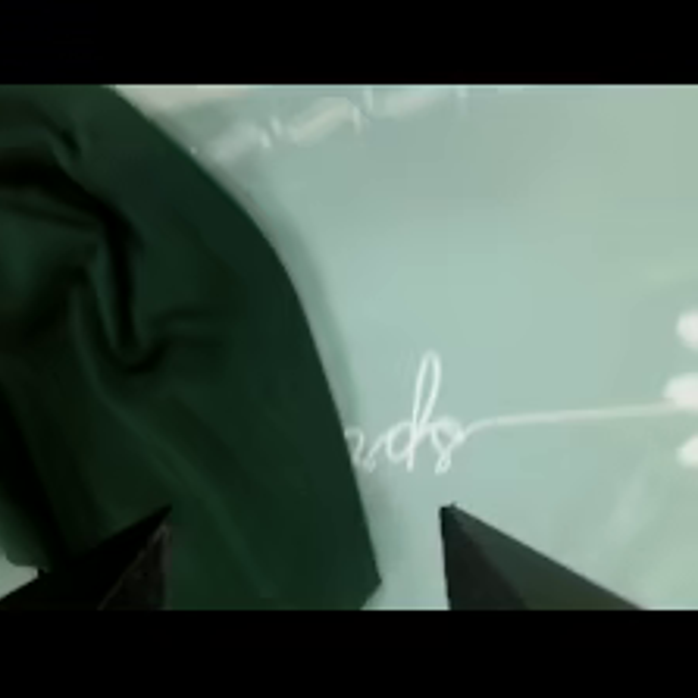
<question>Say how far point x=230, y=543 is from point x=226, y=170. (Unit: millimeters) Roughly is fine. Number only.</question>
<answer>165</answer>
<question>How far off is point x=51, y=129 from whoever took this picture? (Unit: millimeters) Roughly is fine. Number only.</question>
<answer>298</answer>
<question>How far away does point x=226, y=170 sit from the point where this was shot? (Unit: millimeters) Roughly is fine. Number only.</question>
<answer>277</answer>
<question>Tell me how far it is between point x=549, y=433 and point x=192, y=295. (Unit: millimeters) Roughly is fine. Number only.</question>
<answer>150</answer>
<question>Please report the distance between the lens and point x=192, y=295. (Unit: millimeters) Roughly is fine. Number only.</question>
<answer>295</answer>
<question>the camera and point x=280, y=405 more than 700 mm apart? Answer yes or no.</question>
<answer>No</answer>
